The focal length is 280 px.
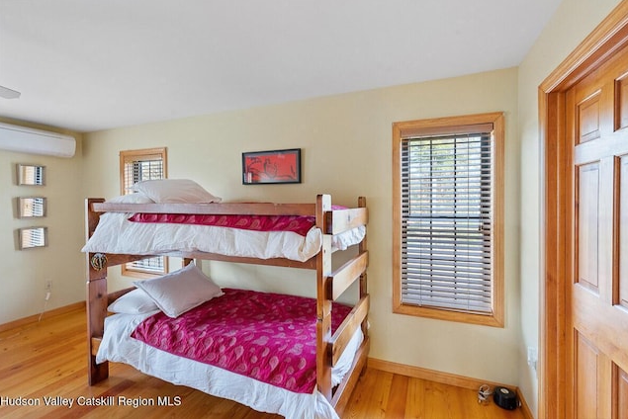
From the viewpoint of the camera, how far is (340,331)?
5.20 feet

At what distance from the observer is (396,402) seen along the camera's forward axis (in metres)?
1.88

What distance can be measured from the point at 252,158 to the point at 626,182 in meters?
2.40

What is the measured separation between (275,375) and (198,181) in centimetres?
211

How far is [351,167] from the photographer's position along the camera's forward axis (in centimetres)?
232

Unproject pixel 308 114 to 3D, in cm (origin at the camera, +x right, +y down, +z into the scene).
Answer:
(-5, -84, 245)

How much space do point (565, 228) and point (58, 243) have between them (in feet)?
15.8

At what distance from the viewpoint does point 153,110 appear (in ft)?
8.89

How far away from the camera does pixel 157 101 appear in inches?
97.4

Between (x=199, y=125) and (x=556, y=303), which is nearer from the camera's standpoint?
(x=556, y=303)

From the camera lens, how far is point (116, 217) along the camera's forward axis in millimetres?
1909

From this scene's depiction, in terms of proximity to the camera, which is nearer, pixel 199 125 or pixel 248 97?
pixel 248 97

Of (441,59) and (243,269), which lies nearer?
(441,59)

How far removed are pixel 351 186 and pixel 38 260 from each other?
370cm

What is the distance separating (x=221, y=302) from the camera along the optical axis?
2289 millimetres

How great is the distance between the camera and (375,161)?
2.24 m

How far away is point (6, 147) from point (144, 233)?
7.94ft

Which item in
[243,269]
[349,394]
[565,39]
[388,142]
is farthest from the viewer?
[243,269]

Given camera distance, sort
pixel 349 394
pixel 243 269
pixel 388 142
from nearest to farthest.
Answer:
1. pixel 349 394
2. pixel 388 142
3. pixel 243 269

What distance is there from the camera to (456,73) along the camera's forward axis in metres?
1.97

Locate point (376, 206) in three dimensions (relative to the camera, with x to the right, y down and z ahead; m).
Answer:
(0.50, -0.03, 2.24)

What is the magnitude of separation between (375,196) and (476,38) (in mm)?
1173

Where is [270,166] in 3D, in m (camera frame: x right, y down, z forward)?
(-0.41, -0.40, 2.58)
